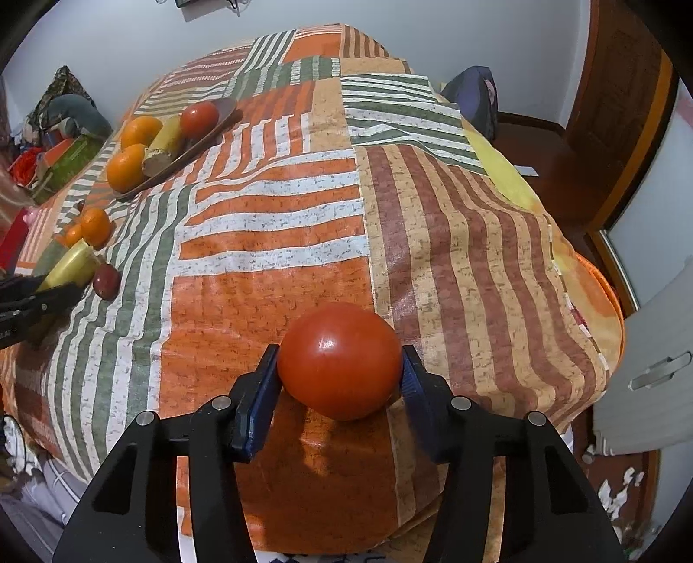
Question: How about the red tomato located at (340, 356), does it exceed 0.9 in across? (yes/no)
Answer: yes

Question: So how far away from us is the striped patchwork blanket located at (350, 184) in this picture (inches)? Roughly is fine.
Answer: around 6 in

Question: How far apart, point to point, are the red tomato located at (340, 356) and the striped patchwork blanket located at (350, 184) (inches)? Roughly is fine.
Answer: around 4 in

